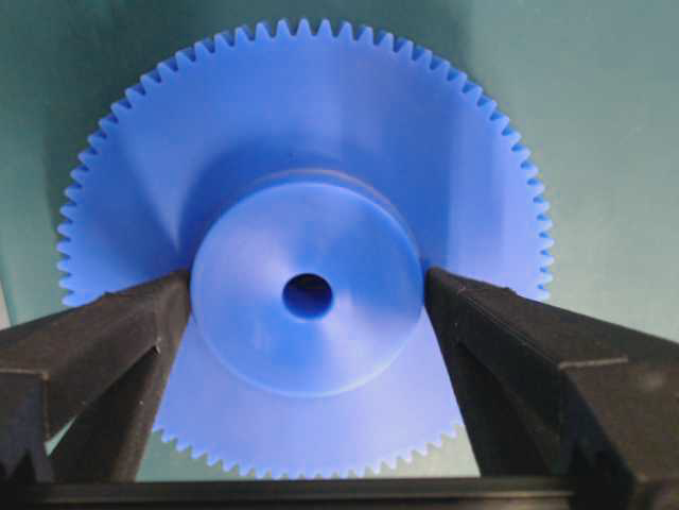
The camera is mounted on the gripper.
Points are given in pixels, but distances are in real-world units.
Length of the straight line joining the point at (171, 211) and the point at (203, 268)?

1.7 cm.

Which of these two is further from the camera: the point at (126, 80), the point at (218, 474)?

The point at (218, 474).

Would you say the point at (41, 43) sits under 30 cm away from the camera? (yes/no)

Yes.

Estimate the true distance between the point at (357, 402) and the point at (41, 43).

12.0 cm.

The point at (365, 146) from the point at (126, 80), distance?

6.2 cm.

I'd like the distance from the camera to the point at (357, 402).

17.6 cm.

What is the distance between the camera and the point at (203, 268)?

15.7 cm.

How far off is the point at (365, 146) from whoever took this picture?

15.9 cm.

